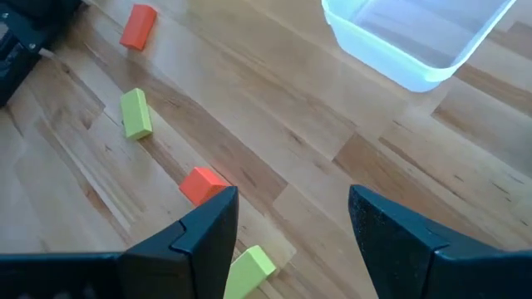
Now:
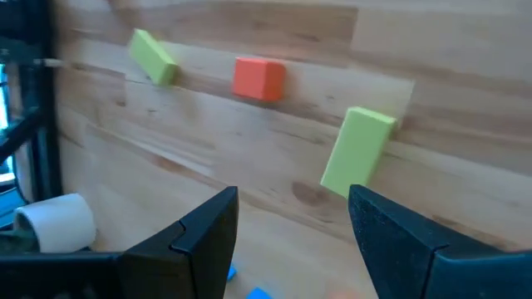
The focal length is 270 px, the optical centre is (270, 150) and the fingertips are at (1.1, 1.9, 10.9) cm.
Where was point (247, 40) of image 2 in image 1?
[210, 151]
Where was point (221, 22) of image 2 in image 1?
[200, 127]
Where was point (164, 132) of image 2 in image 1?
[108, 171]
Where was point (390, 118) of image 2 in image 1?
[273, 265]
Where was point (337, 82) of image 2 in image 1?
[253, 220]
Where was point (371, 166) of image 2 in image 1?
[246, 292]
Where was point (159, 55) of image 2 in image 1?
[142, 117]
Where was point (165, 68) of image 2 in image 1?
[140, 130]
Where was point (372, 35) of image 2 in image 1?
[287, 205]
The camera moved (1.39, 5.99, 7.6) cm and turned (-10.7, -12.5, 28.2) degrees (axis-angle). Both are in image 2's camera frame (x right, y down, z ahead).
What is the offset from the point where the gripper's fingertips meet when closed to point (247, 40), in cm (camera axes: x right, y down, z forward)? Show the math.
Match in image 1: (210, 151)
Lens distortion: small
With the camera's turn undone = (210, 151) rotated by (10.7, 12.5, -28.2) degrees = (263, 116)
Disparity in y = 116 - 40 = 76 px
Pixels from centre = 116 - 150 = -34 px
Depth = (focal length * move down - pixels from centre * move ahead) / disparity = (270 * 5.99 - (-34) * 7.6) / 76 = (1617.3 - (-258.4)) / 76 = 1875.7 / 76 = 24.7 cm
Right of the camera = (x - centre x) * depth / focal length = (247 - 270) * 24.7 / 270 = -2.1 cm
Down from the camera = (y - centre y) * depth / focal length = (40 - 150) * 24.7 / 270 = -10.1 cm
From the fingertips = (right, down, depth) - fingertips = (-2.1, -10.1, 24.7) - (1.1, 1.9, 10.9) = (-3.2, -12.0, 13.8) cm
Is that point where the fingertips would close? no
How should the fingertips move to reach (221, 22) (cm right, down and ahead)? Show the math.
Match in image 1: (200, 127)
Lens distortion: small
With the camera's turn undone = (200, 127) rotated by (10.7, 12.5, -28.2) degrees = (243, 100)
Disparity in y = 100 - 22 = 78 px
Pixels from centre = 100 - 150 = -50 px
Depth = (focal length * move down - pixels from centre * move ahead) / disparity = (270 * 5.99 - (-50) * 7.6) / 78 = (1617.3 - (-380)) / 78 = 1997.3 / 78 = 25.6 cm
Right of the camera = (x - centre x) * depth / focal length = (221 - 270) * 25.6 / 270 = -4.6 cm
Down from the camera = (y - centre y) * depth / focal length = (22 - 150) * 25.6 / 270 = -12.1 cm
From the fingertips = (right, down, depth) - fingertips = (-4.6, -12.1, 25.6) - (1.1, 1.9, 10.9) = (-5.7, -14.0, 14.7) cm
Is that point where the fingertips would close? no
